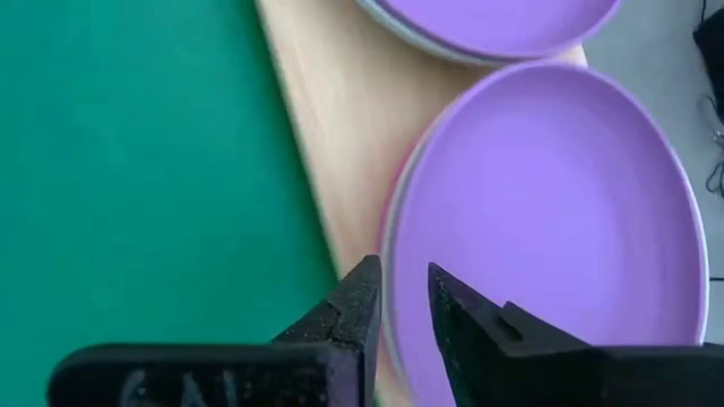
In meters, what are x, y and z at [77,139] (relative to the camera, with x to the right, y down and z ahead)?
(-0.137, -0.031, 0.175)

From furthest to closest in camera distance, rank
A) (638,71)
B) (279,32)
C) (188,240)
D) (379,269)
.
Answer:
(638,71) → (188,240) → (279,32) → (379,269)

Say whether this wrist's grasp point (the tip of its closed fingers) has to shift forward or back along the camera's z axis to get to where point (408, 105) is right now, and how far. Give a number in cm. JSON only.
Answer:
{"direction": "forward", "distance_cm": 7.2}

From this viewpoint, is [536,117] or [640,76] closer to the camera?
[536,117]

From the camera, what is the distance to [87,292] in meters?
0.17

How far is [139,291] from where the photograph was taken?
18.0 centimetres

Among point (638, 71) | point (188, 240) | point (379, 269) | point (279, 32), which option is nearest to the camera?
point (379, 269)

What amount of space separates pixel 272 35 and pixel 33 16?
0.381ft

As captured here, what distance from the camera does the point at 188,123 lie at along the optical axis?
0.628ft

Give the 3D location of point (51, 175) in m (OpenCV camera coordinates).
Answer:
(-0.146, -0.013, 0.171)

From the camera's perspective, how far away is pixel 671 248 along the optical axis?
0.20 m

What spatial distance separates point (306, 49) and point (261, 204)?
0.08m

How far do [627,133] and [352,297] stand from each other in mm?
186

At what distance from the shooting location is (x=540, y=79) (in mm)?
170

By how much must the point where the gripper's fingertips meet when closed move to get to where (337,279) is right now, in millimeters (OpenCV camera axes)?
(-25, 25, 103)

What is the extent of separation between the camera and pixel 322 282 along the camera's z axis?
21.0 cm

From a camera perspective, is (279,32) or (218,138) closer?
(279,32)

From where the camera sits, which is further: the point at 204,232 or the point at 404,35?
the point at 204,232

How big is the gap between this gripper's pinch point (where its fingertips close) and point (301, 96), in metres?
0.10

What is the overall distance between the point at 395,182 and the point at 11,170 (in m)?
0.18

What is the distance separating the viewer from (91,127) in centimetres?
17.7

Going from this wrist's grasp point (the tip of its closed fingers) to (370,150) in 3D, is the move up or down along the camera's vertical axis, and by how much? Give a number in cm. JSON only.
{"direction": "up", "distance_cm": 4.4}

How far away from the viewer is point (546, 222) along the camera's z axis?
19.4 cm

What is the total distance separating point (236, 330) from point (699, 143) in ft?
7.00

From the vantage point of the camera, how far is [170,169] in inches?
7.38

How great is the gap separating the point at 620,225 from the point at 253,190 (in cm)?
20.3

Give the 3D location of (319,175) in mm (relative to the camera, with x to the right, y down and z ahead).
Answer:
(-19, -13, 166)
